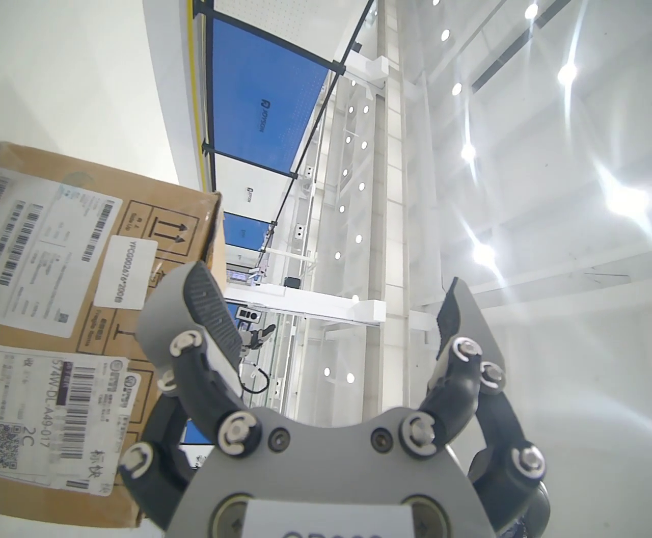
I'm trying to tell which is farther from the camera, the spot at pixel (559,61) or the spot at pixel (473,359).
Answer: The spot at pixel (559,61)
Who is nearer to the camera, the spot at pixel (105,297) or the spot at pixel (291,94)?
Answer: The spot at pixel (105,297)
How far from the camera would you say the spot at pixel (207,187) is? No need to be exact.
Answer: About 336 cm
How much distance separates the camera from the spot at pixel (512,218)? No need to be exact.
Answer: About 402 cm
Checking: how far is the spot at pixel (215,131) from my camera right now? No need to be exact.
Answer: About 260 cm
